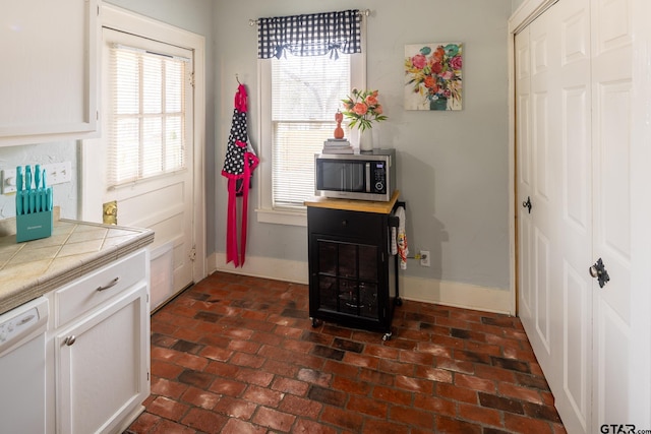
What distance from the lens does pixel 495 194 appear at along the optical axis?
115 inches

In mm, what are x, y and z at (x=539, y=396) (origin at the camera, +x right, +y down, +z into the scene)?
(1080, 908, 2041)

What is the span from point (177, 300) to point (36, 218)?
1.58m

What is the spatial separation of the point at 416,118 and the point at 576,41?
141 centimetres

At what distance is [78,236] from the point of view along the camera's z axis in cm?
181

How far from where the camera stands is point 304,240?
3.46m

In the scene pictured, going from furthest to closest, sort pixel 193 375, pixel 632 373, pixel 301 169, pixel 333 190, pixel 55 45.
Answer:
pixel 301 169 → pixel 333 190 → pixel 193 375 → pixel 55 45 → pixel 632 373

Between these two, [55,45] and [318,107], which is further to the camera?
[318,107]

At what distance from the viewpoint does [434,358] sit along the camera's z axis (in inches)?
94.5

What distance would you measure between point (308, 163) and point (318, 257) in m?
0.95

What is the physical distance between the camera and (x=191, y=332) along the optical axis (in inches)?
105

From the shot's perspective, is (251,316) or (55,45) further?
(251,316)

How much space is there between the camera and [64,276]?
1411mm

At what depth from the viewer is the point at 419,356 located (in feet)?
7.95

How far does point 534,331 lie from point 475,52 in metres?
1.89

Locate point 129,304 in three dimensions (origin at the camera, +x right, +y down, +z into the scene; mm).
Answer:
(-839, 375, 1735)

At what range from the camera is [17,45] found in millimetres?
1512

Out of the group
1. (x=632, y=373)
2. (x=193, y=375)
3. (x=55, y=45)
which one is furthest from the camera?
(x=193, y=375)

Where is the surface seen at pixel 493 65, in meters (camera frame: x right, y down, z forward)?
(1.16, -1.05, 2.80)

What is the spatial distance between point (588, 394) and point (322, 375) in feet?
4.09

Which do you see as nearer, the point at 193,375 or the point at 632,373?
the point at 632,373

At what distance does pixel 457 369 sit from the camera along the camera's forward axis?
229cm

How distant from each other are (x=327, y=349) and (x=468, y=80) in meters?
2.07
